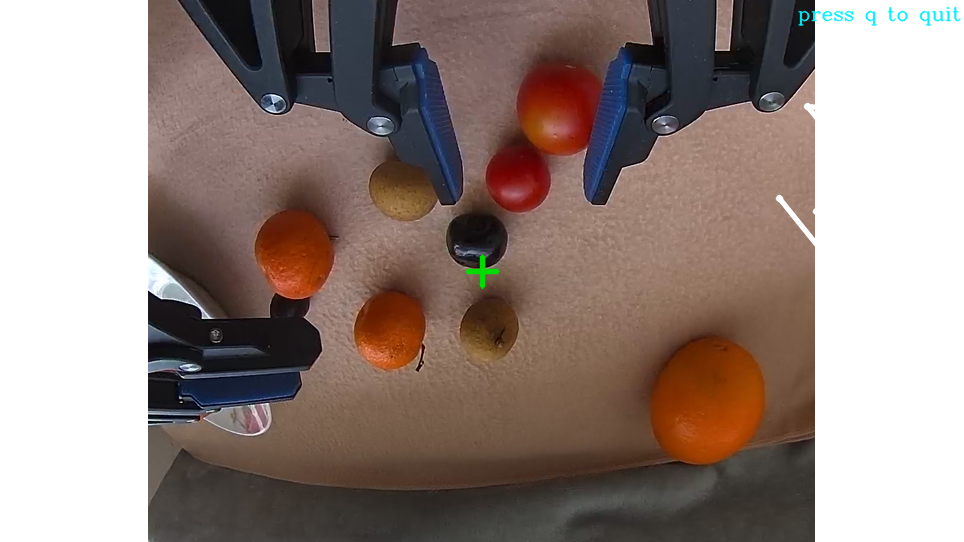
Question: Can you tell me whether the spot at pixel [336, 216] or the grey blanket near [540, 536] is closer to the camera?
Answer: spot at pixel [336, 216]

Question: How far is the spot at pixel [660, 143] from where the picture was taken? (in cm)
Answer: 12.4

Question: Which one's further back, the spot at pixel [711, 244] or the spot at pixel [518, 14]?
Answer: spot at pixel [711, 244]

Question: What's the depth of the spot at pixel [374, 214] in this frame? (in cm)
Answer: 15.9

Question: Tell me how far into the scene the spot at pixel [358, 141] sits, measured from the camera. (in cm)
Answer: 14.0

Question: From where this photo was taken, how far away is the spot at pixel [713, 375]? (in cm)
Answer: 14.6

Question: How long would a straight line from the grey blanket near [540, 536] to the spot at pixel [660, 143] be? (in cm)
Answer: 24.2

